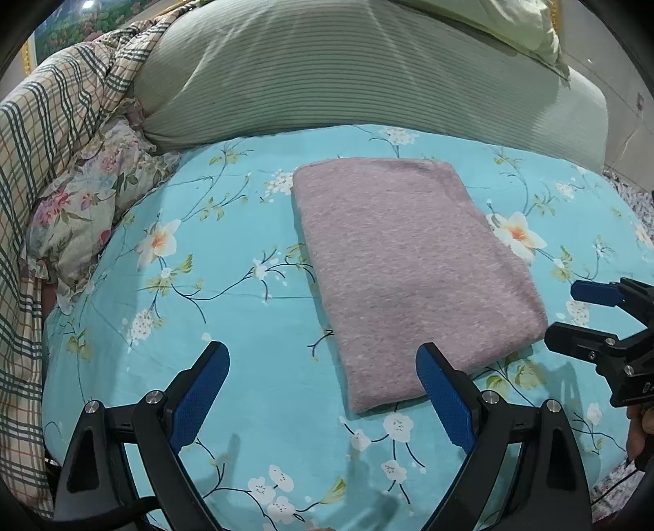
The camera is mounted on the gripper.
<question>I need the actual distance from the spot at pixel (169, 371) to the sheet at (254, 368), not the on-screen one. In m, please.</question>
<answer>Close to 0.111 m.</answer>
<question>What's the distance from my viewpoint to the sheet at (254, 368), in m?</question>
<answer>The sheet at (254, 368) sits about 0.246 m away.</answer>
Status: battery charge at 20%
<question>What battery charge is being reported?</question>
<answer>The battery charge is reported as 20%.</answer>
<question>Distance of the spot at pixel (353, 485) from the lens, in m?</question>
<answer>It's 0.166 m away.</answer>
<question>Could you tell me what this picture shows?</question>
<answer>A folded mauve cloth item lies on a light blue floral sheet, with a pale striped pillow behind it, bunched fabrics on the left and black gripper jaws with blue pads in the foreground.</answer>
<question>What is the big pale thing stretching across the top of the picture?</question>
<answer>A striped pillow</answer>
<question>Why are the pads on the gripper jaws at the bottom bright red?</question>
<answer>The pads on those jaws are actually dark blue, not red.</answer>
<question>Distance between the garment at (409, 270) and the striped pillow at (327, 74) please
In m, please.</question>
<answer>I get 0.423 m.</answer>
